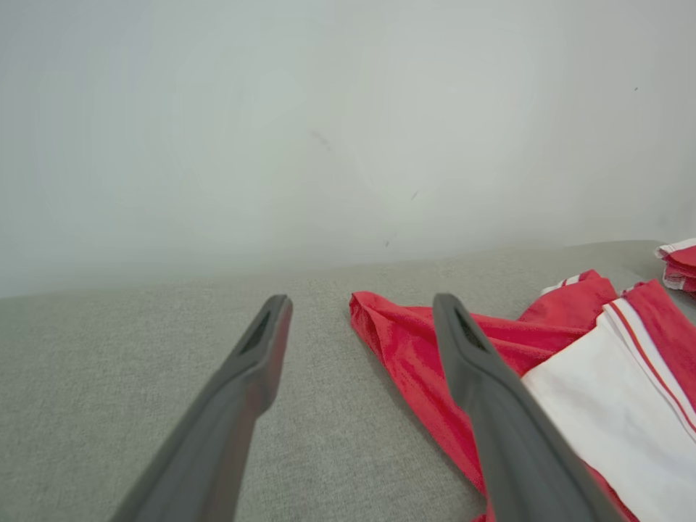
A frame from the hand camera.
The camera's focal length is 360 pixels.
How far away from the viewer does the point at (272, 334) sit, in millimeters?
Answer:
88 mm
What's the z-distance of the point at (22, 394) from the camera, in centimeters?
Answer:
21.7 cm
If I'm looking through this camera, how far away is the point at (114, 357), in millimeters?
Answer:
247 mm
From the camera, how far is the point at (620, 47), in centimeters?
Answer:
51.4 cm
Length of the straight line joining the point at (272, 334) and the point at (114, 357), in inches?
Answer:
8.6 in
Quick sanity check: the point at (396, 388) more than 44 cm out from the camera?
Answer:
no
